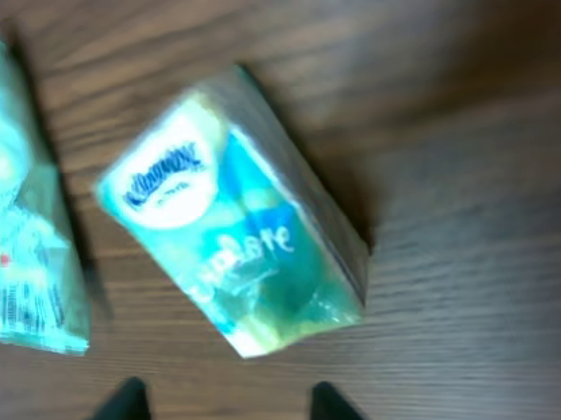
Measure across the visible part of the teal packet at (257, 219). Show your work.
True size ~ 4.8 cm
Endpoints: (183, 289), (310, 170)
Size in the image = sqrt((310 - 183)**2 + (289 - 170)**2) = 174 px
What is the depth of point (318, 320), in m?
0.115
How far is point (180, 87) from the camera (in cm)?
13.1
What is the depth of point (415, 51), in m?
0.103
